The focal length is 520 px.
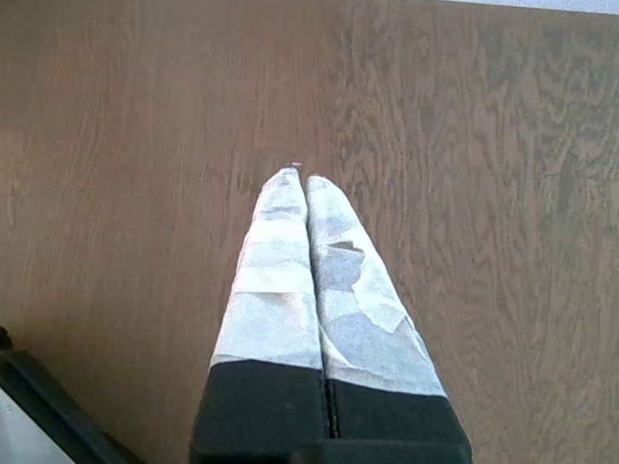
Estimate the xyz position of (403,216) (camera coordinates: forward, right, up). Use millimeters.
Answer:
(687, 119, 21)

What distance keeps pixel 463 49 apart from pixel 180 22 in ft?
1.250

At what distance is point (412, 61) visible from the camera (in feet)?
2.304

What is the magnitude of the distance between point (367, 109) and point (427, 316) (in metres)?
0.280

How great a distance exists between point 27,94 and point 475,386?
69.6 cm

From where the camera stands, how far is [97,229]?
64.9 cm

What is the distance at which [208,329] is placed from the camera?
2.141 ft

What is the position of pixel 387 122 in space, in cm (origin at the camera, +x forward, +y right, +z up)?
(69.4, 10.0, 14.5)

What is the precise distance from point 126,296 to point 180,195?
0.485 ft

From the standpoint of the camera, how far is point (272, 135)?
0.679 m

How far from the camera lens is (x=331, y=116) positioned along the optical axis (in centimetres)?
68.8

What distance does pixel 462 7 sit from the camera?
2.339ft

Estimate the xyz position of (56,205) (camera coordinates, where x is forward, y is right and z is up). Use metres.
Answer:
(0.646, -0.332, 0.035)

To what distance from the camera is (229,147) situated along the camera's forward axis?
26.47 inches

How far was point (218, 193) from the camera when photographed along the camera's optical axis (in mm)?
667

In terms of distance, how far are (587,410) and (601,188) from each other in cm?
28.4

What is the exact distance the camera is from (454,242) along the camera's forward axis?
691 millimetres

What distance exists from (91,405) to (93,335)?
87mm
